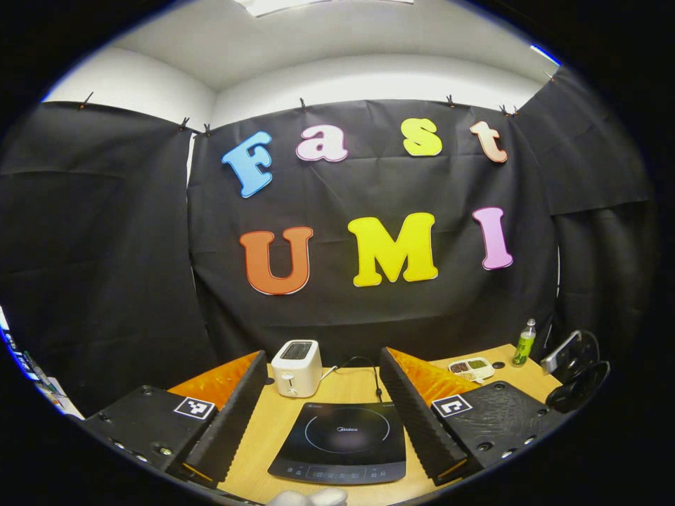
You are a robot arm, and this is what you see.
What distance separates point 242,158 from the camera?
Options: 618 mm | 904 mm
904 mm

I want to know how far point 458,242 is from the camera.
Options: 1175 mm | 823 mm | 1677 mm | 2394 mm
823 mm

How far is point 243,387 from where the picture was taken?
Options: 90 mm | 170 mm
90 mm

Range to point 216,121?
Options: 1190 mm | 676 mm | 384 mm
1190 mm

